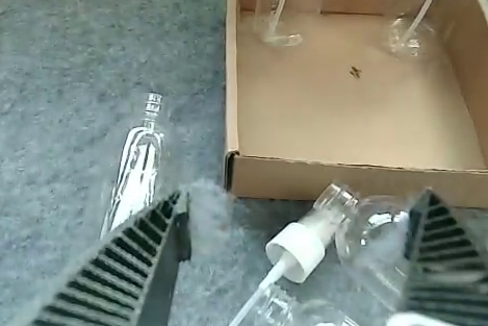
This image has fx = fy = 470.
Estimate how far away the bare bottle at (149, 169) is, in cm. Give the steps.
True size ≈ 2.8 cm
Opposite edges: (119, 162), (168, 175)
Size in pixels = √((168 - 119)² + (175 - 162)²) = 51 px
Distance from the camera = focal length · true size / size in pixels = 470 · 2.8 / 51 = 25.8 cm
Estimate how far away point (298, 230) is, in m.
0.207
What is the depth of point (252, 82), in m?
0.291
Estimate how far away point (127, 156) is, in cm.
26.0
